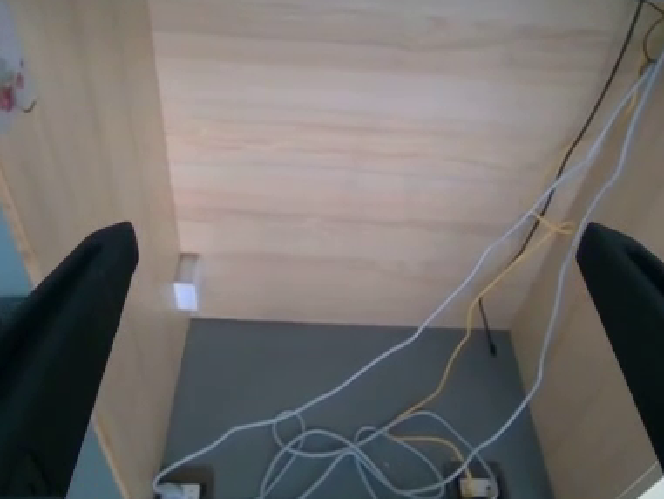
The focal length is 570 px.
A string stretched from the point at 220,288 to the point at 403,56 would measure 60cm.
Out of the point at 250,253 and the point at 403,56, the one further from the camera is the point at 250,253.
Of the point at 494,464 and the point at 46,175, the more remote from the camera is the point at 494,464.
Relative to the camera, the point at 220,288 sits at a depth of 123cm.
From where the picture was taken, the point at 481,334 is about 132cm away.
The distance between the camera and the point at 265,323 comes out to 129cm.
